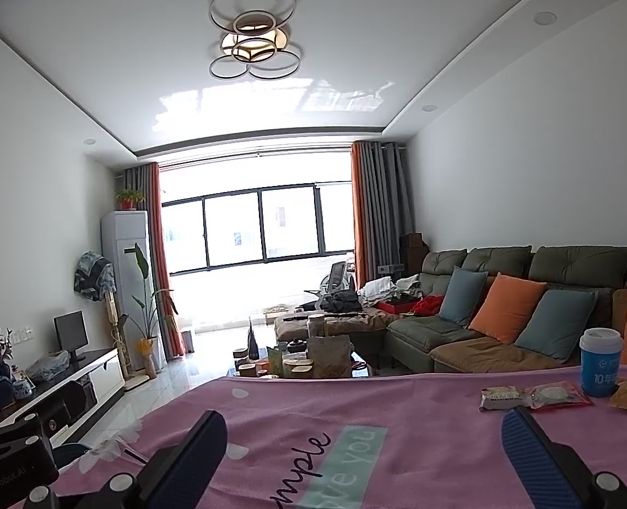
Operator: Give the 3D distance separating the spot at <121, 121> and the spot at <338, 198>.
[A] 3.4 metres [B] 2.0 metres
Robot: A
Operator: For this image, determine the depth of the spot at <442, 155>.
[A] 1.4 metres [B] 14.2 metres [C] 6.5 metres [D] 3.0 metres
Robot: D
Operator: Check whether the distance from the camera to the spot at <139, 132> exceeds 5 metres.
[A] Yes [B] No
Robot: B
